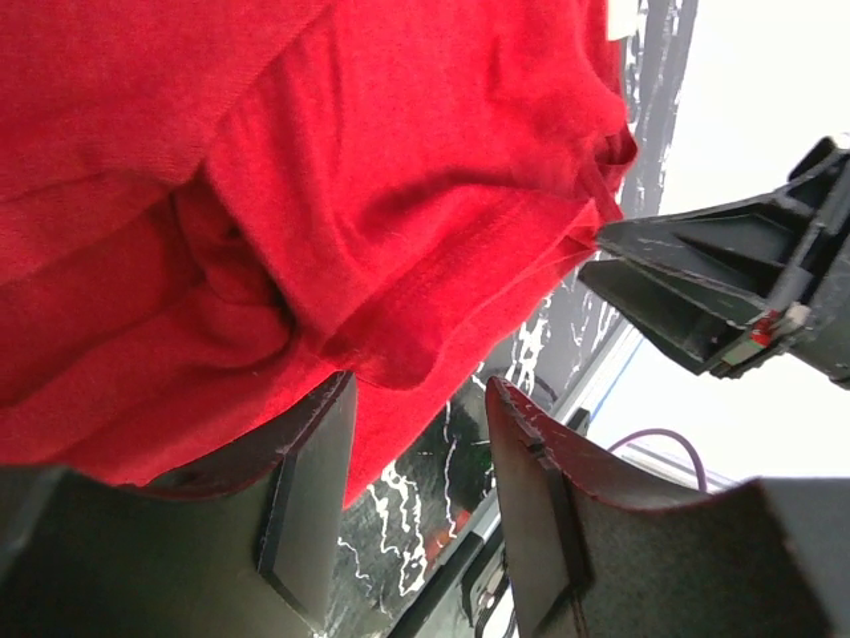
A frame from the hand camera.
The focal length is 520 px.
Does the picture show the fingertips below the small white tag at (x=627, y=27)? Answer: Yes.
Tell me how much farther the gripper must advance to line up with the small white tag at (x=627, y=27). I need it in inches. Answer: 7.7 inches.
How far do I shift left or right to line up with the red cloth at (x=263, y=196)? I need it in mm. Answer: 32 millimeters left.
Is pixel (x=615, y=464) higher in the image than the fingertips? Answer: No.
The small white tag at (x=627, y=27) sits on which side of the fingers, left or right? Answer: Right.
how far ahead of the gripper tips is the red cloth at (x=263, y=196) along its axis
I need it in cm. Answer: 0.8 centimeters.
